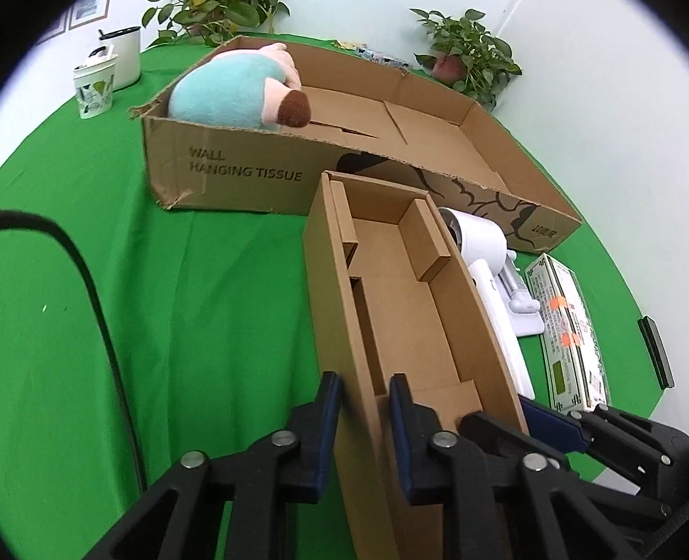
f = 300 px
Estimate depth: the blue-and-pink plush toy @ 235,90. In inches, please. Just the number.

6.3

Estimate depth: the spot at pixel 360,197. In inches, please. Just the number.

7.5

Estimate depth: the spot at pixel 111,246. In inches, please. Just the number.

6.1

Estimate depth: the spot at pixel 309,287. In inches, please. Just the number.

6.9

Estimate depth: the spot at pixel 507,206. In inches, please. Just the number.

9.6

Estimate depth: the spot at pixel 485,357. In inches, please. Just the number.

5.4

